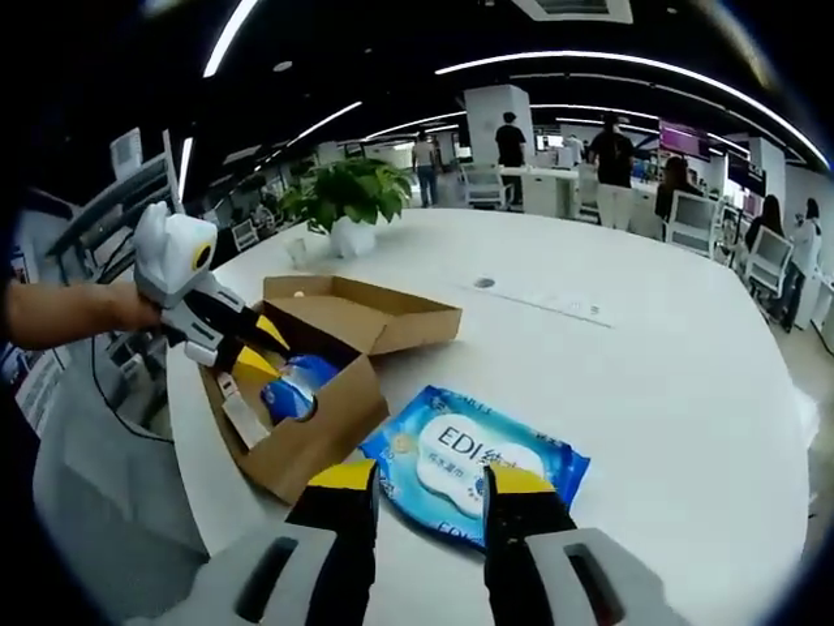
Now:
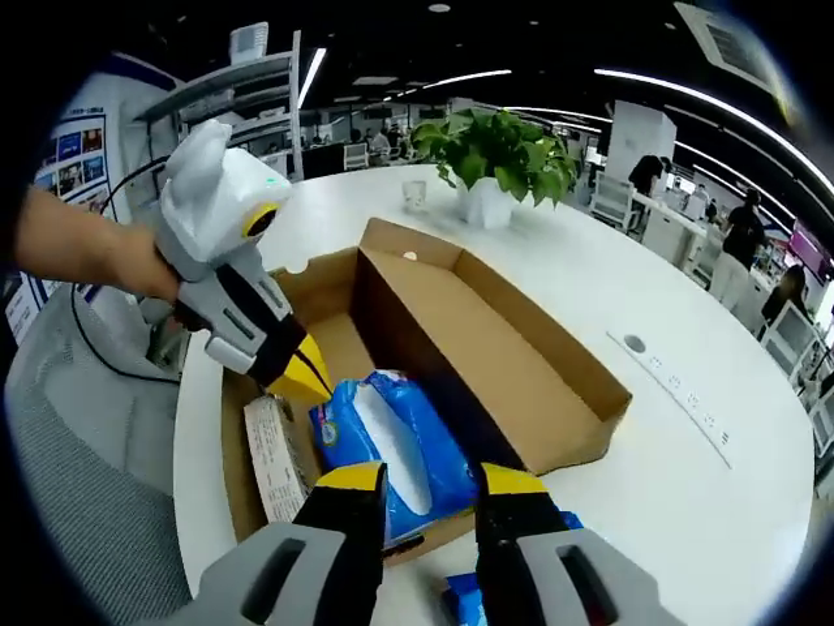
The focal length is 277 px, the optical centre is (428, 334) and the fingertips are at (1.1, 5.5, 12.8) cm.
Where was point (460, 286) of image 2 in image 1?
[340, 300]
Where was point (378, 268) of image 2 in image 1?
[279, 307]
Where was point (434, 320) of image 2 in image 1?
[325, 322]
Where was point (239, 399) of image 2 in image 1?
[217, 403]
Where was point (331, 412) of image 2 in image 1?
[269, 386]
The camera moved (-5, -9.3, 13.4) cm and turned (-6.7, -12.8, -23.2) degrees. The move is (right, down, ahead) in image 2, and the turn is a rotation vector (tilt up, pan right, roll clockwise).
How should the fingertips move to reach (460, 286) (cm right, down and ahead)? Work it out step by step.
Match in image 1: (340, 300)
Lens distortion: too large to triangulate
Depth ≈ 35.5 cm
Right of the camera ≈ 4.2 cm
Down from the camera ≈ -6.3 cm
Offset = (right, down, depth) − fingertips = (4.2, -6.3, 35.5) − (1.1, 5.5, 12.8) = (3.1, -11.8, 22.7) cm
Between the fingers? no
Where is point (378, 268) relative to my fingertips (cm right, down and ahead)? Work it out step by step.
Match in image 1: (279, 307)
Lens distortion: too large to triangulate
Depth ≈ 26.7 cm
Right of the camera ≈ -5.0 cm
Down from the camera ≈ -6.7 cm
Offset = (right, down, depth) − fingertips = (-5.0, -6.7, 26.7) − (1.1, 5.5, 12.8) = (-6.1, -12.2, 13.9) cm
Between the fingers? no
